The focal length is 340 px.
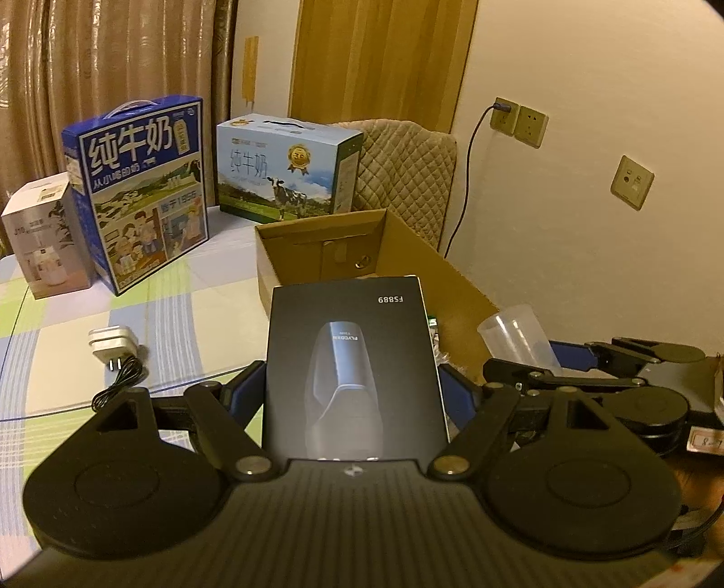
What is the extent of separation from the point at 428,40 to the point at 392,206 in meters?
0.48

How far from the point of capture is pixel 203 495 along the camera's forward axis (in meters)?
0.05

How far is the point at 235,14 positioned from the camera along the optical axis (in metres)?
0.99

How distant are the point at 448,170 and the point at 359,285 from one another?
34.64 inches

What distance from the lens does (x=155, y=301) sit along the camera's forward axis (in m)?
0.48

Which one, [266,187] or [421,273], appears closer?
[421,273]

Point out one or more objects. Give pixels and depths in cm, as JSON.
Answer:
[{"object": "phone charger", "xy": [111, 346], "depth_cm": 34.1}, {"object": "pastel checked tablecloth", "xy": [68, 326], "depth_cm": 39.8}]

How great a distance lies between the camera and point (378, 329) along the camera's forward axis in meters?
0.16

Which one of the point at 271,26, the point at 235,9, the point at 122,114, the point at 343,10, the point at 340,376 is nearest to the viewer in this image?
the point at 340,376

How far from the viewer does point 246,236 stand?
64.8 centimetres

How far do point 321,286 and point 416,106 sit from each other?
82.9 centimetres

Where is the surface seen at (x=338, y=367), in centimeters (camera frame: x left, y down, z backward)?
(0.6, 3.5, -14.3)

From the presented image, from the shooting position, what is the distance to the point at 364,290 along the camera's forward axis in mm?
171

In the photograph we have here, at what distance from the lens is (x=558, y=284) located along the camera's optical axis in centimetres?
73.7

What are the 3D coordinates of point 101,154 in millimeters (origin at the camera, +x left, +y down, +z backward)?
(346, -183, -343)

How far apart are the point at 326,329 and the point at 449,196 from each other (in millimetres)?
948

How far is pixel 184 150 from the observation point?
47.3 centimetres

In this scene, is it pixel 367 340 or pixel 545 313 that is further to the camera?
pixel 545 313
